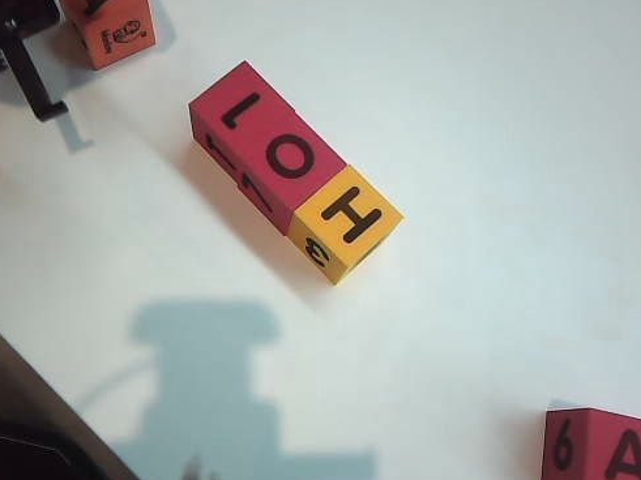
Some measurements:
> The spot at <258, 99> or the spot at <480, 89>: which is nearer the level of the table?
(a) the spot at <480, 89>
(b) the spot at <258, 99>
a
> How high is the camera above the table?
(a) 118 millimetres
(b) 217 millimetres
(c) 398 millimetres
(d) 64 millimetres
c
